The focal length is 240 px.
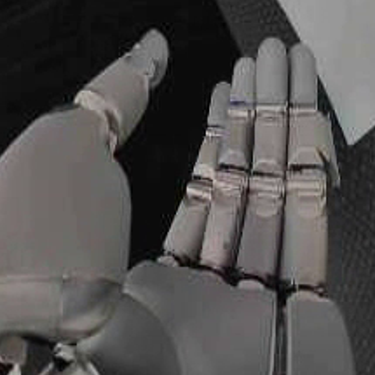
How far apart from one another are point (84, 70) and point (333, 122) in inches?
24.76

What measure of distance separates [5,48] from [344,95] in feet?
3.19

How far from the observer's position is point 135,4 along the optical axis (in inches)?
25.04

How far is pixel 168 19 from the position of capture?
0.63 meters

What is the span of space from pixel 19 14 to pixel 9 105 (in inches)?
13.85

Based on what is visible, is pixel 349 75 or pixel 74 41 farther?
pixel 74 41

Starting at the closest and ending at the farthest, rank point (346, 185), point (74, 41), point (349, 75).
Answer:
point (349, 75), point (346, 185), point (74, 41)

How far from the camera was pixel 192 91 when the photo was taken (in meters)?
0.59

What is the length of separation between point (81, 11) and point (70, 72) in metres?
0.20

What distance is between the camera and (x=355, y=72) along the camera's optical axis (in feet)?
0.45

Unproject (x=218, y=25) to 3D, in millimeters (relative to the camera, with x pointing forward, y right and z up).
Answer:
(620, 100, 365)

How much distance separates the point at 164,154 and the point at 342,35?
1.531 feet

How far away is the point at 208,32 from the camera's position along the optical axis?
0.62m

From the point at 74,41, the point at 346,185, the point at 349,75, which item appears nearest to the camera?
the point at 349,75

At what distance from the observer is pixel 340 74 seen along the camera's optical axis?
0.15m

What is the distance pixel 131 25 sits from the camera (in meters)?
0.62

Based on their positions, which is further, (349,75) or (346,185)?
(346,185)

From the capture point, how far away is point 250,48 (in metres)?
0.28

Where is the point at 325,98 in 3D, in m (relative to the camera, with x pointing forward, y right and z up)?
(0.180, 0.118, 0.054)

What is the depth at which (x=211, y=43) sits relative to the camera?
0.61 metres

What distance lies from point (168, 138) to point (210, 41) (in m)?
0.26

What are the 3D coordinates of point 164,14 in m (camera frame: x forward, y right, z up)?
(0.630, -0.059, 0.407)
